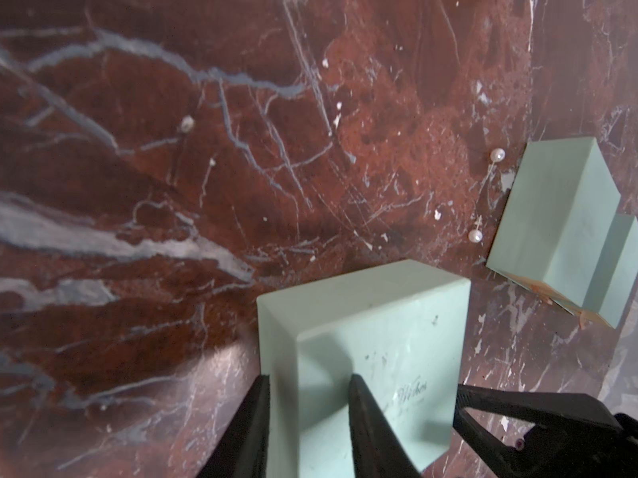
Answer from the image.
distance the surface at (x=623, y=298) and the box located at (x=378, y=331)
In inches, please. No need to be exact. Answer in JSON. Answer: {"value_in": 14}
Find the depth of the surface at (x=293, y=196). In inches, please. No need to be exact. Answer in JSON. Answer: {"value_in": 4}
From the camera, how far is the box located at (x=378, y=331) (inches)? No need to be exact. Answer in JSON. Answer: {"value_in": 4}
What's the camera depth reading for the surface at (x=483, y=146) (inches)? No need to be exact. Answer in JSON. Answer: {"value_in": 7}
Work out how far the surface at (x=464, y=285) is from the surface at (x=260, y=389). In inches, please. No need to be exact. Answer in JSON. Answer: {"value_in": 4}
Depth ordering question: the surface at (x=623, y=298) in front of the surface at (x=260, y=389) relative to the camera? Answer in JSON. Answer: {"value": false}
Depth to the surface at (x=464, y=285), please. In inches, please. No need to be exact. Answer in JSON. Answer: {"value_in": 5}
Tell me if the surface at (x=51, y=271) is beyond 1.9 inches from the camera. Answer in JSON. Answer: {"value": true}
